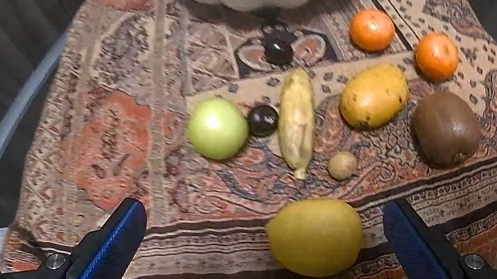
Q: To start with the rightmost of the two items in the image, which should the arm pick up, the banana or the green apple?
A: The banana
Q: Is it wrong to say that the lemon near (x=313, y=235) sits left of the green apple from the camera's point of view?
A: Yes
